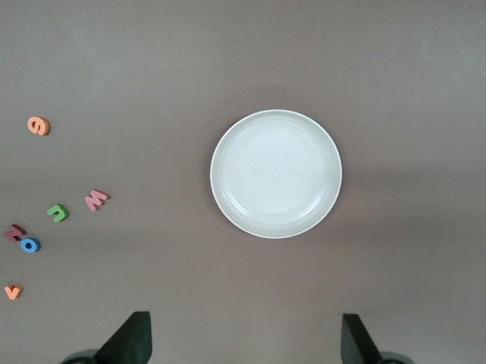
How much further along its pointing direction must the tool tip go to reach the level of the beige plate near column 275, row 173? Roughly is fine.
35cm
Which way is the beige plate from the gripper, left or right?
right
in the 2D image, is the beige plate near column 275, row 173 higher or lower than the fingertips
higher
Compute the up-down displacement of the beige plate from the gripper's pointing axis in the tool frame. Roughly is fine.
7cm up
